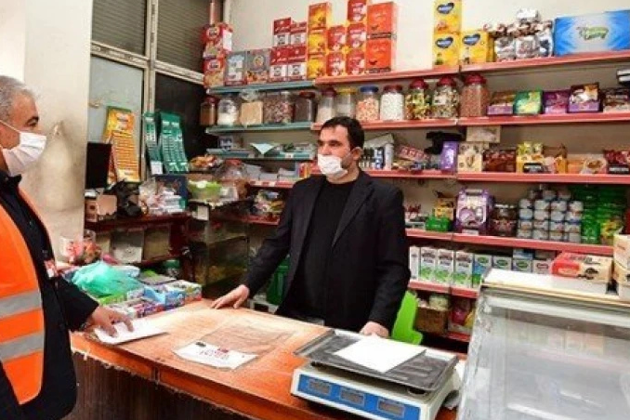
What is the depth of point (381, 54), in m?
3.943
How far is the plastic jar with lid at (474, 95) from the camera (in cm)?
356.8
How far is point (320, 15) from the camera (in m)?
4.227
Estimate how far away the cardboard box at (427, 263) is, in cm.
369.1
